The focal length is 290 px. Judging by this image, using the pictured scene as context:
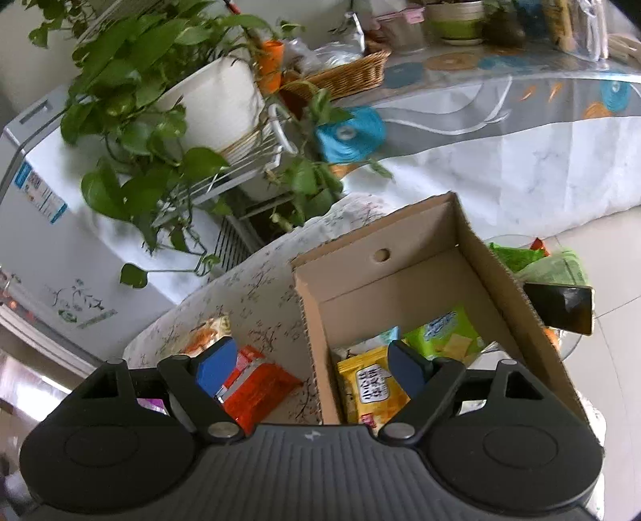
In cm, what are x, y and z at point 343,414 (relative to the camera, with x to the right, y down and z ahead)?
(3.1, 13.3, 25.7)

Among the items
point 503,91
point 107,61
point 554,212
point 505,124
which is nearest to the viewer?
point 107,61

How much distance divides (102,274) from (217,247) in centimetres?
29.9

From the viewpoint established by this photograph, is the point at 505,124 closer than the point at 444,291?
No

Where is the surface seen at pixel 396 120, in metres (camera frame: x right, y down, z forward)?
(0.126, -0.226, 0.386)

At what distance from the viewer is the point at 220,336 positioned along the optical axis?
14.49 inches

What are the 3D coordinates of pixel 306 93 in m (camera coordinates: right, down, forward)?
(-0.008, -0.292, 0.421)

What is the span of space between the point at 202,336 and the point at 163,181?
201 mm

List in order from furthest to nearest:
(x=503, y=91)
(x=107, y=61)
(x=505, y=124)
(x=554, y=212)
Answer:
1. (x=554, y=212)
2. (x=505, y=124)
3. (x=503, y=91)
4. (x=107, y=61)

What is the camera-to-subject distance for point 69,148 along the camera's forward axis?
321mm

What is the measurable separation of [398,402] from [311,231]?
320 millimetres

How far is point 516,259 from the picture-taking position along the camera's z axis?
1.430 ft

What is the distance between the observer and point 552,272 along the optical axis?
14.71 inches

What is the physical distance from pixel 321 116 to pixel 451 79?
0.710ft

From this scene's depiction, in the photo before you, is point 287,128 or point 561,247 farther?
point 561,247

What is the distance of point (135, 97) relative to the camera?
0.831ft

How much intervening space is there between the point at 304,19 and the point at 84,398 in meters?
0.754

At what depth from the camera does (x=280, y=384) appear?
0.306 m

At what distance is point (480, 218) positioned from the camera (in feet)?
1.710

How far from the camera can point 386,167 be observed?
1.476 feet

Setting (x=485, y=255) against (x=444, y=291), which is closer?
(x=485, y=255)

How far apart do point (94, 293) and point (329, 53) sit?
24.08 inches

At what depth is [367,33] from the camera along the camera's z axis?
1.581 feet
